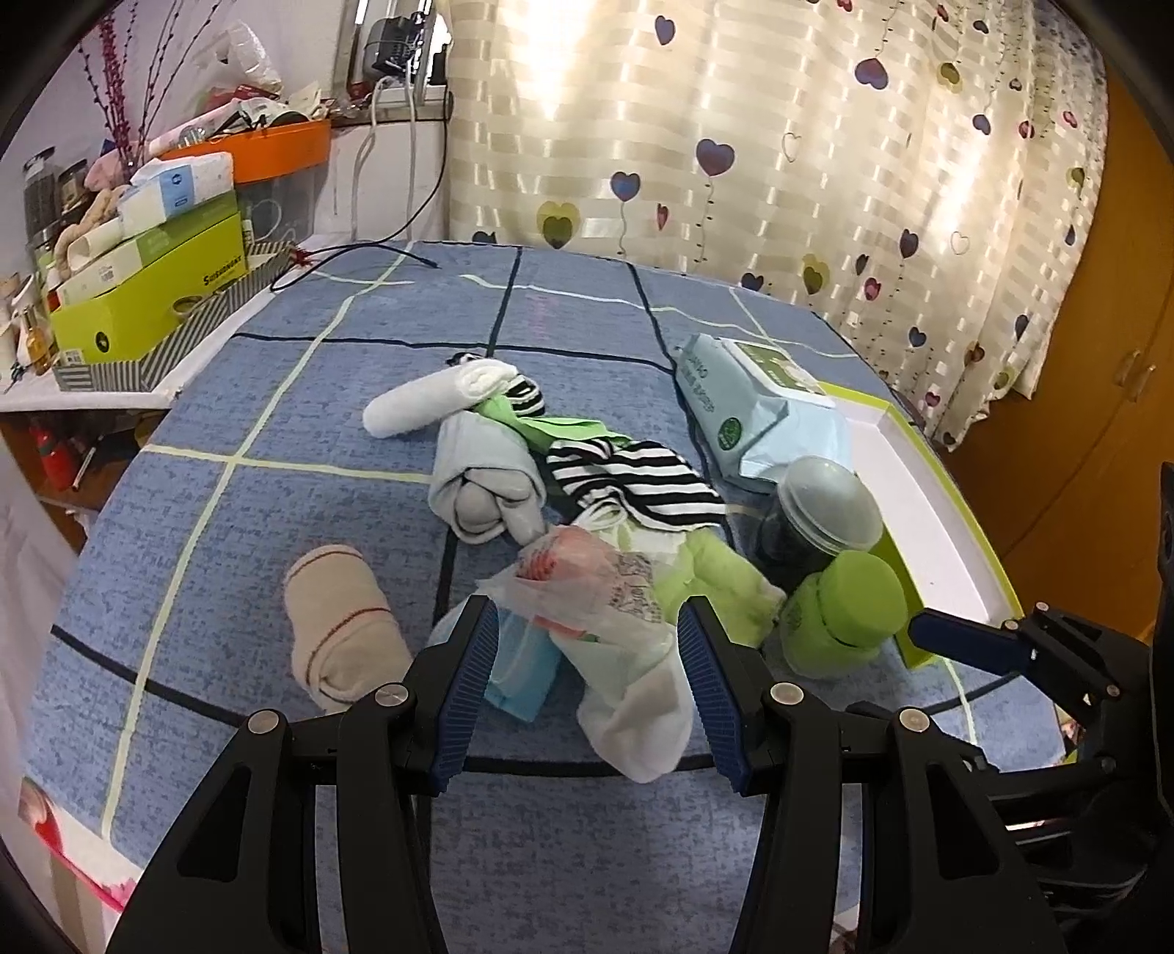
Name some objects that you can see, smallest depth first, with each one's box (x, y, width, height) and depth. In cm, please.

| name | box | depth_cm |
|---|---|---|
| beige rolled cloth | [285, 544, 127, 169] | 14.3 |
| clear plastic bag | [478, 526, 216, 257] | 16.3 |
| green plastic jar | [774, 550, 134, 129] | 18.3 |
| light green cloth | [653, 529, 131, 120] | 20.2 |
| black white striped cloth | [546, 437, 180, 95] | 21.3 |
| gray folded sock | [429, 412, 117, 133] | 22.0 |
| clear jar with lid | [756, 456, 127, 138] | 22.5 |
| white rolled cloth | [363, 358, 155, 79] | 24.6 |
| light green cloth | [475, 395, 155, 61] | 25.0 |
| wet wipes package | [676, 334, 176, 159] | 28.4 |
| black white striped cloth | [446, 352, 99, 65] | 29.9 |
| green cardboard box | [821, 382, 201, 287] | 30.3 |

